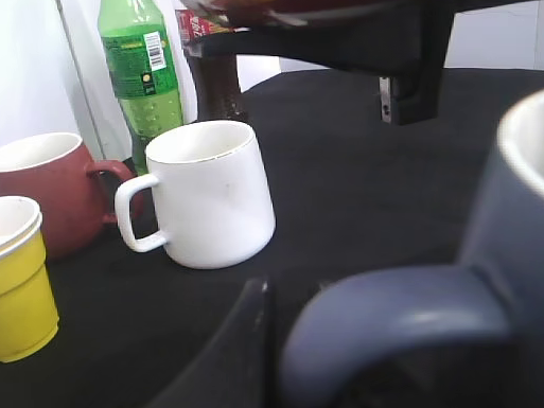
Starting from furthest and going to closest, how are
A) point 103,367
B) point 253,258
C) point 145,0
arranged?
point 145,0 → point 253,258 → point 103,367

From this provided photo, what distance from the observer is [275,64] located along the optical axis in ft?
2.89

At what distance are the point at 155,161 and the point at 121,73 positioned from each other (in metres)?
0.16

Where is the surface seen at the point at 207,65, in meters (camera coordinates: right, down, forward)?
(-0.073, -0.156, 0.580)

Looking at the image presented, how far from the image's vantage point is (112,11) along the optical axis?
1.548 feet

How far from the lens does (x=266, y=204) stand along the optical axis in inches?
15.67

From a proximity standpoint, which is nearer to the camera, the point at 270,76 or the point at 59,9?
the point at 59,9

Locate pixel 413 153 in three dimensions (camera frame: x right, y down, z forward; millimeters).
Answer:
(140, -50, 513)

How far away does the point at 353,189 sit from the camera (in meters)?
0.46

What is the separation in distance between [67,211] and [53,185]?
0.02 metres

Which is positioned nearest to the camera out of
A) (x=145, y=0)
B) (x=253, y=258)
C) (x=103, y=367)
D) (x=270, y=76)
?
(x=103, y=367)

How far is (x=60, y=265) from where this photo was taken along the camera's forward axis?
0.41 m

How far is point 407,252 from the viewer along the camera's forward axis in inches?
14.41

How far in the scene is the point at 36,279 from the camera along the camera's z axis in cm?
32.1

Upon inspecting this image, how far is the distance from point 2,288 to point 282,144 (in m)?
0.34

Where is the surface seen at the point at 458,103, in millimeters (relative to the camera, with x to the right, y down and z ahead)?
(224, -121, 622)

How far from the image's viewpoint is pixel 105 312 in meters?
0.36

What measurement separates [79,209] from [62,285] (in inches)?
2.46

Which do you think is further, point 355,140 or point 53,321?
point 355,140

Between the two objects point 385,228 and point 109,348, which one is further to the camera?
point 385,228

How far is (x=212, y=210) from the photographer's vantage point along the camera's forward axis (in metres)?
0.37

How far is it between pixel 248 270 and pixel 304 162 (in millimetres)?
185

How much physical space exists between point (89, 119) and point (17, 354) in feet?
1.00
